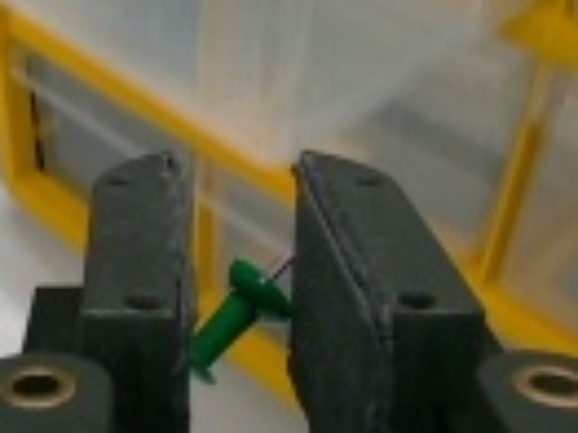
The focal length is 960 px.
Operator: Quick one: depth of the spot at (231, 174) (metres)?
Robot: I'd estimate 0.356 metres.
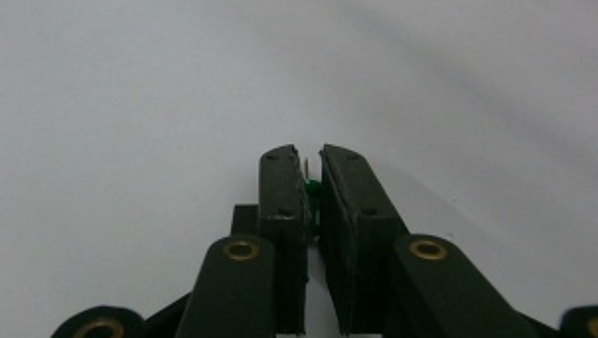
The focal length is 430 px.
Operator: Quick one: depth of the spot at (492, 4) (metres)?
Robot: I'd estimate 0.140 metres.
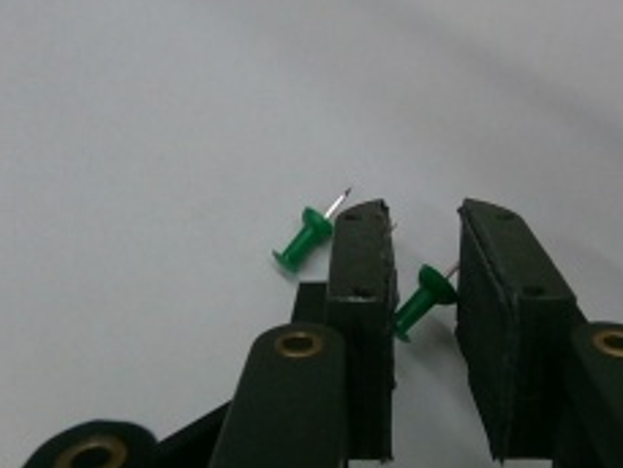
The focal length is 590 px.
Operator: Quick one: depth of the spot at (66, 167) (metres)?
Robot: I'd estimate 0.147 metres.
